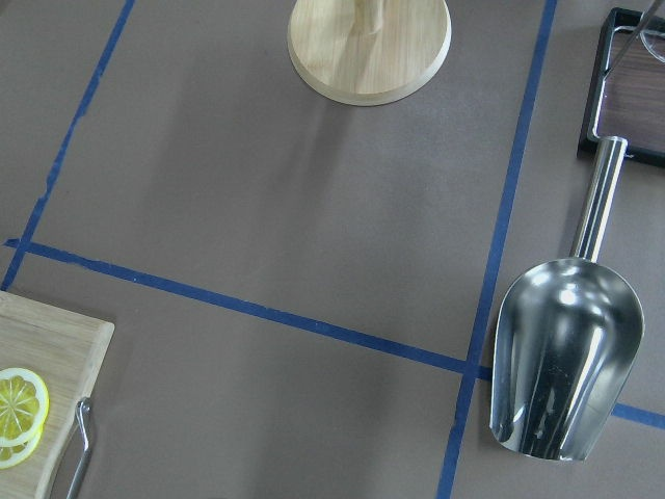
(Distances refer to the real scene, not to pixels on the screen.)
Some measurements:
the spot at (34, 61) / the spot at (538, 319) distance - 20.5in
which nearer the spot at (272, 286) or the spot at (34, 61) - The spot at (272, 286)
real distance the spot at (548, 84) to the spot at (159, 448) - 17.6in
estimated depth of the spot at (538, 319) - 13.8in
